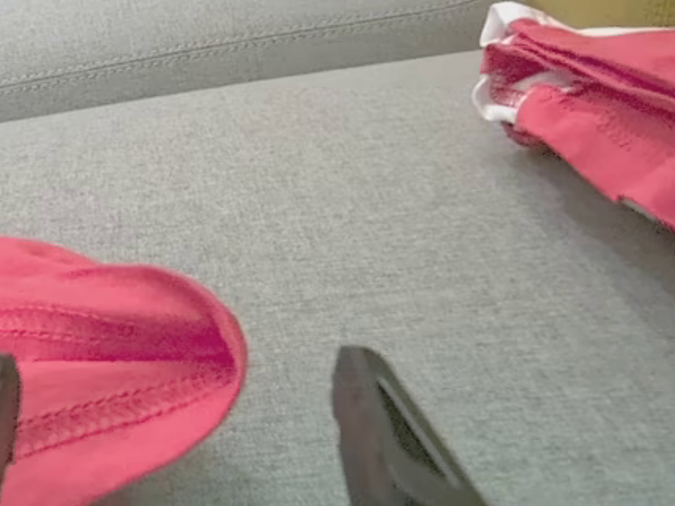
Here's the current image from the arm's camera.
Query: Which is the more distant of the spot at pixel (347, 240) and the spot at pixel (46, 166)?
Result: the spot at pixel (46, 166)
Query: Which is the more distant of the spot at pixel (409, 338) and the spot at pixel (656, 502)?
Result: the spot at pixel (409, 338)
Query: Which is the more distant of the spot at pixel (656, 439) and the spot at pixel (243, 215)?
Result: the spot at pixel (243, 215)
Query: How far is the spot at pixel (46, 166) from the spot at pixel (347, 240)?
Result: 0.130 metres
